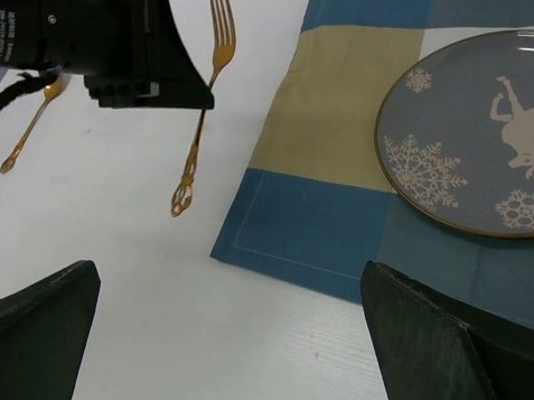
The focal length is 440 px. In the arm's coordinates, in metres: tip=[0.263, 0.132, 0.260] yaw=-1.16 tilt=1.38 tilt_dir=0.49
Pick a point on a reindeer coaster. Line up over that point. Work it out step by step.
Reindeer coaster: pixel (483, 126)
Going straight down, the gripper lands at: (352, 376)
Error right in the image ≈ 0.147 m
Error up in the image ≈ 0.204 m
Image right, in the arm's axes = (cos(yaw), sin(yaw)) = (cos(-1.16), sin(-1.16)) = (0.399, -0.917)
Image up, in the arm's axes = (-sin(yaw), cos(yaw)) = (0.917, 0.399)
Move = error right * image right + error up * image up = 0.147 * (0.399, -0.917) + 0.204 * (0.917, 0.399) = (0.246, -0.053) m
New position = tip + move = (0.263, 0.132) + (0.246, -0.053) = (0.509, 0.079) m
Distance to move = sqrt(0.246^2 + (-0.053)^2) = 0.252 m
Lined up already (within 0.02 m)? 0.252 >= 0.02, so no
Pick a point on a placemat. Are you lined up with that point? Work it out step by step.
Placemat: pixel (316, 212)
Going straight down, the gripper lands at: (352, 376)
Error right in the image ≈ -0.014 m
Error up in the image ≈ 0.152 m
Image right, in the arm's axes = (cos(yaw), sin(yaw)) = (cos(-1.16), sin(-1.16)) = (0.399, -0.917)
Image up, in the arm's axes = (-sin(yaw), cos(yaw)) = (0.917, 0.399)
Move = error right * image right + error up * image up = -0.014 * (0.399, -0.917) + 0.152 * (0.917, 0.399) = (0.134, 0.073) m
New position = tip + move = (0.263, 0.132) + (0.134, 0.073) = (0.397, 0.205) m
Distance to move = sqrt(0.134^2 + 0.073^2) = 0.153 m
Lined up (within 0.02 m)? 0.153 >= 0.02, so no
